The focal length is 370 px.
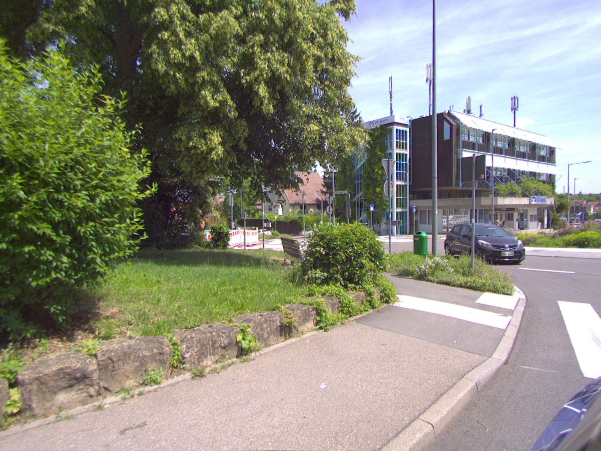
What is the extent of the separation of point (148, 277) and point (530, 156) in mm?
60830

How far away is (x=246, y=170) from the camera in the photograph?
329 inches

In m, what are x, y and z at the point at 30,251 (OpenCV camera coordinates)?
(-2.20, 0.21, 2.90)

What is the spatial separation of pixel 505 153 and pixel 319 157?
48.9 meters

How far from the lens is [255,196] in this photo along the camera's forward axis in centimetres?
909

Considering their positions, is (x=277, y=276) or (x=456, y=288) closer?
(x=277, y=276)

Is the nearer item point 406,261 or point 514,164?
point 406,261

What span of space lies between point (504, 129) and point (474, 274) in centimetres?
4769

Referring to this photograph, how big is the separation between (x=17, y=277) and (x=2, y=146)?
1.01m

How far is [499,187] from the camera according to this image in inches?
1594

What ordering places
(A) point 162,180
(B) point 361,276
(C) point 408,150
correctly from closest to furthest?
(B) point 361,276
(A) point 162,180
(C) point 408,150

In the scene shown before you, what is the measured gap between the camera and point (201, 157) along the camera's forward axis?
7.03 m

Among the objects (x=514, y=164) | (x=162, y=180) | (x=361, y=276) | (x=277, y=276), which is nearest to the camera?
(x=361, y=276)

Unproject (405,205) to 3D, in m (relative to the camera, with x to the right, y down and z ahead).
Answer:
(12.41, -2.27, 45.26)

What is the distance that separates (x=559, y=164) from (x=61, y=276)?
72.7 m

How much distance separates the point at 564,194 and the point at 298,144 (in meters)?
59.2

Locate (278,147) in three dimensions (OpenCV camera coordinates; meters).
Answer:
(-0.57, -1.95, 9.58)

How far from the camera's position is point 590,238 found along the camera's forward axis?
63.4 feet

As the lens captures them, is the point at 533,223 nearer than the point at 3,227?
No

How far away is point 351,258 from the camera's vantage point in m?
6.24

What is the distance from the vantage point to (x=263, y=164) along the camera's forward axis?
29.7 ft

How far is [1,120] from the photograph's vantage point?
2801mm

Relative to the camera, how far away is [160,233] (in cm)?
1619
